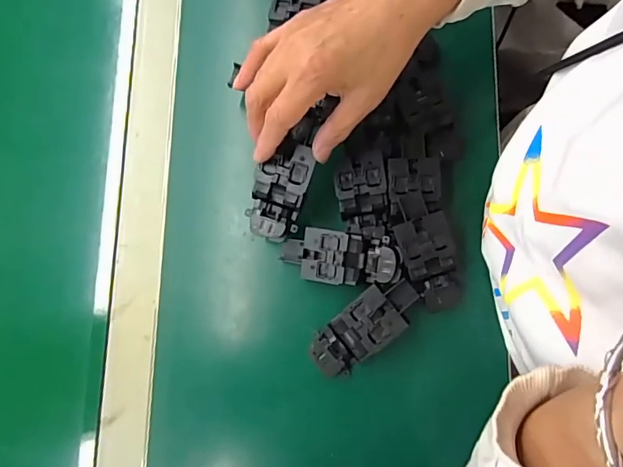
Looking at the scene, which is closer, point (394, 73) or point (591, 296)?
point (591, 296)

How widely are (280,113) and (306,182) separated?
6.5 centimetres

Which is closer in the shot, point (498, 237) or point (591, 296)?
point (591, 296)

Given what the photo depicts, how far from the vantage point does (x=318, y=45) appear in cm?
29.6

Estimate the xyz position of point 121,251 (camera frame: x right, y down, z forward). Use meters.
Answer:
(-0.165, 0.015, 0.422)

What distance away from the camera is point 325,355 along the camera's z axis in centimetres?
37.9

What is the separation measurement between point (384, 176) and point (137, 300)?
239 millimetres

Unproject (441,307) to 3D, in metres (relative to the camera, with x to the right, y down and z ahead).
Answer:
(0.110, 0.062, 0.385)

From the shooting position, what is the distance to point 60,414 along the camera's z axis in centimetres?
72.0

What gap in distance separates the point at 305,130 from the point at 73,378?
2.042 ft

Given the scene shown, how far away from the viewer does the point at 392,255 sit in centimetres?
37.9

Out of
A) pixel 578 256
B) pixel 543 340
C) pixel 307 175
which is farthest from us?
pixel 307 175

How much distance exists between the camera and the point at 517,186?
0.964ft

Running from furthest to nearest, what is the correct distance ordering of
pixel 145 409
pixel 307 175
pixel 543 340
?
pixel 145 409 > pixel 307 175 > pixel 543 340

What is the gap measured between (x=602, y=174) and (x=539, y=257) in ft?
0.232

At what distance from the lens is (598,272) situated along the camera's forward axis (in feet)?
0.781

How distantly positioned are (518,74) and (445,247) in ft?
1.974

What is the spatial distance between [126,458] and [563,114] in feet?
1.379

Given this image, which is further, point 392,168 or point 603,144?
point 392,168

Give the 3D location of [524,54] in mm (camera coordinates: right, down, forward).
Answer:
(383, -323, 808)

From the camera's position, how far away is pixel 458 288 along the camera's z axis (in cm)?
38.1

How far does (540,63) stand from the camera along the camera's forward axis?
808 millimetres

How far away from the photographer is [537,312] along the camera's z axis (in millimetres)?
284
